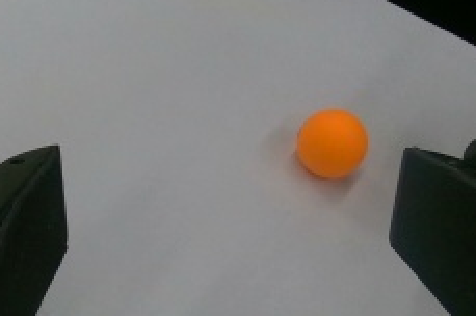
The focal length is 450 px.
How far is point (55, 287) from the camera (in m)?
0.208
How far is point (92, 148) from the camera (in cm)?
25.9
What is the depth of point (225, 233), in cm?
24.0
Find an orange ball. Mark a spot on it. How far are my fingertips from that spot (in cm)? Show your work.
Where the fingertips would meet: at (223, 176), depth ≈ 11.2 cm
Orange ball: at (333, 142), depth ≈ 25.0 cm
Forward = object depth − fingertip depth = 25.0 − 11.2 = 13.8 cm
Right of the fingertips ≈ 7.4 cm
Down from the fingertips ≈ -1.6 cm
Total distance = √(forward² + right² + down²) = √(13.8² + 7.4² + (-1.6)²) = 15.7 cm
